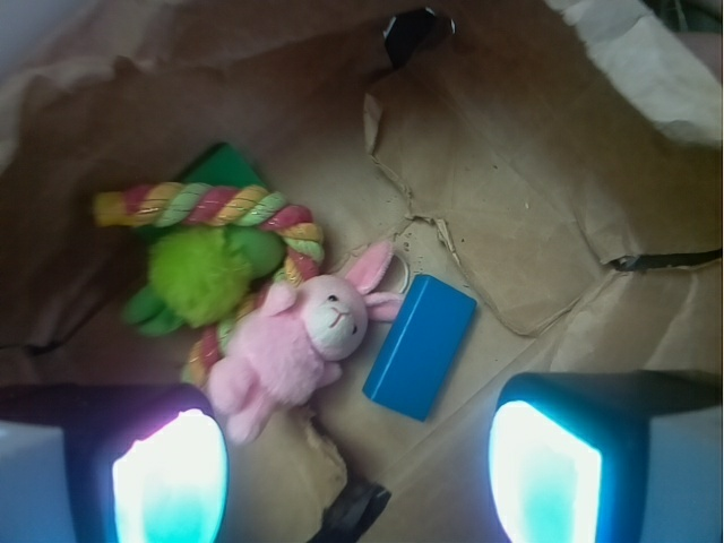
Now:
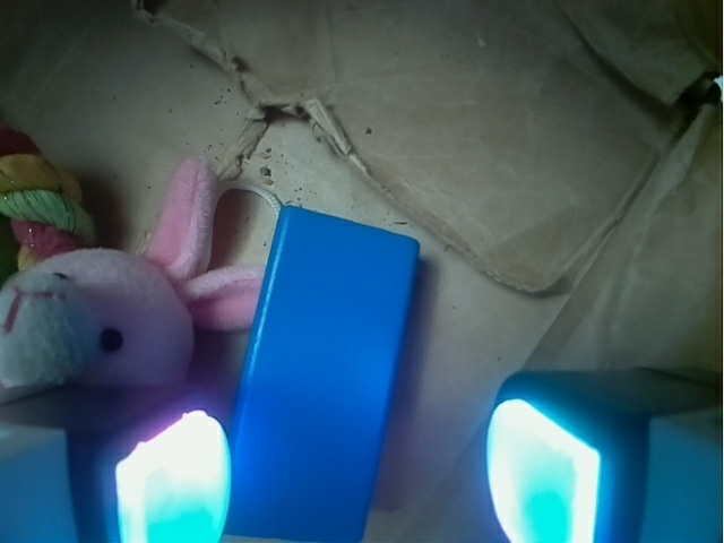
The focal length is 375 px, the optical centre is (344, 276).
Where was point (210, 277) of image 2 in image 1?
[376, 296]
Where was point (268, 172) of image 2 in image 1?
[407, 245]
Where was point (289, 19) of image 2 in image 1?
[434, 169]
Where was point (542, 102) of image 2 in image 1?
[547, 245]
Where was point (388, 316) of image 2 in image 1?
[457, 330]
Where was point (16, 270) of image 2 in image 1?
[283, 269]
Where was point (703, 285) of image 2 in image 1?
[593, 348]
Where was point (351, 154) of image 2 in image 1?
[453, 252]
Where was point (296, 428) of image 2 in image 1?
[412, 367]
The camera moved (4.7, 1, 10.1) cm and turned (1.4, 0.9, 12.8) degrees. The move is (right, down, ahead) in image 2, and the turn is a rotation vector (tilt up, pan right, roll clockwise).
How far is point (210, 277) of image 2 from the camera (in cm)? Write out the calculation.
In image 1: (376, 296)
Lens distortion: small
Without the rotation = (376, 296) rotated by (-1.4, -0.9, -12.8) degrees = (375, 298)
Parallax in x = 375 - 210 = 165 px
Pixels from centre = 375 - 344 = 31 px
Depth = (focal length * move right - pixels from centre * move ahead) / parallax = (375 * 4.7 - 31 * 10.1) / 165 = (1762.5 - 313.1) / 165 = 1449.4 / 165 = 8.8 cm
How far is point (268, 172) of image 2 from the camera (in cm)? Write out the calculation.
In image 1: (407, 245)
Lens distortion: small
Without the rotation = (407, 245) rotated by (-1.4, -0.9, -12.8) degrees = (394, 242)
Parallax in x = 394 - 268 = 126 px
Pixels from centre = 394 - 344 = 50 px
Depth = (focal length * move right - pixels from centre * move ahead) / parallax = (375 * 4.7 - 50 * 10.1) / 126 = (1762.5 - 505) / 126 = 1257.5 / 126 = 10.0 cm
